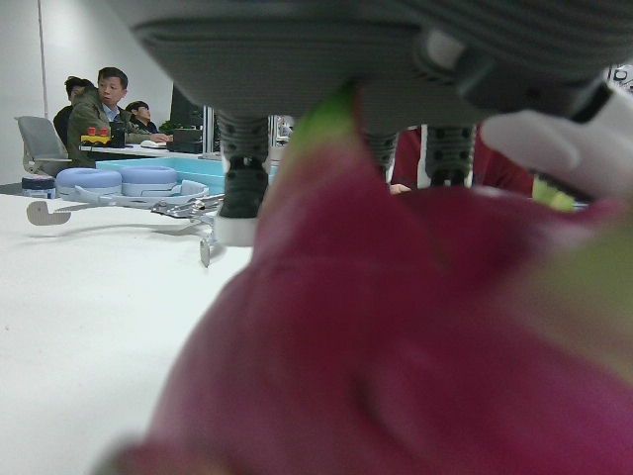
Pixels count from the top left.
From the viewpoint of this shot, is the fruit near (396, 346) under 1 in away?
no
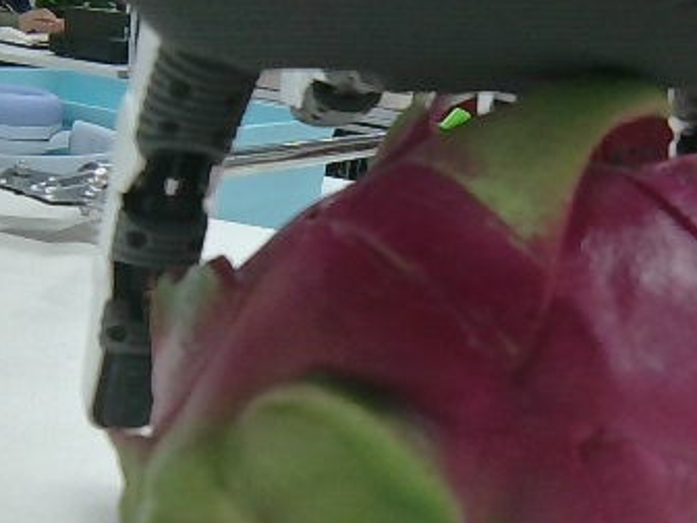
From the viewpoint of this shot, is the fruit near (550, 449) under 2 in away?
no
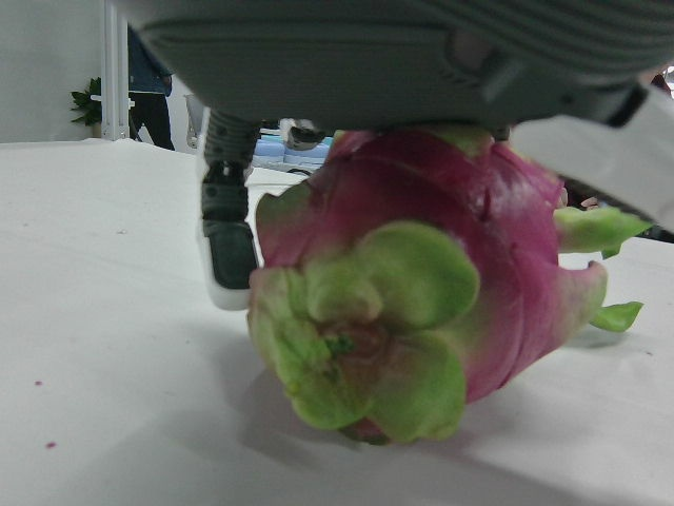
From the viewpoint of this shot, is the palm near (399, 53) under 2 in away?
no
